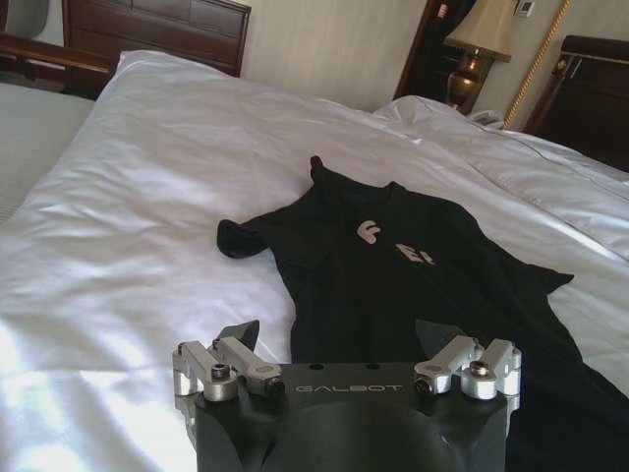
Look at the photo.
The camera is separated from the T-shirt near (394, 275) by 49 centimetres.
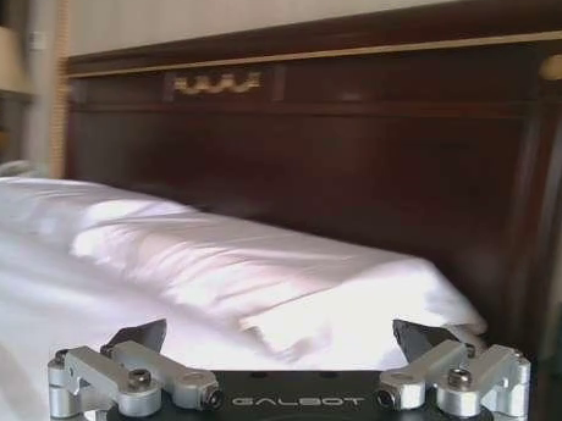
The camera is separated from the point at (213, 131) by 146 centimetres.
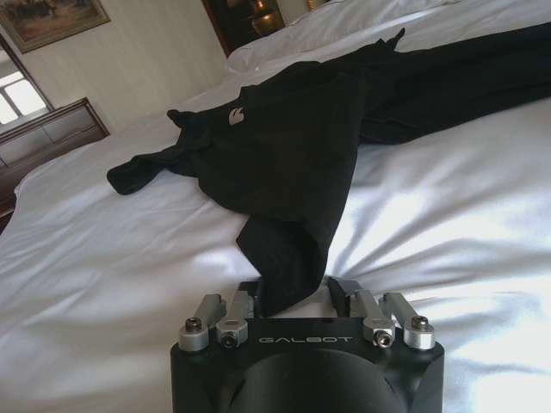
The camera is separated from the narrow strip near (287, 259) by 21 centimetres.
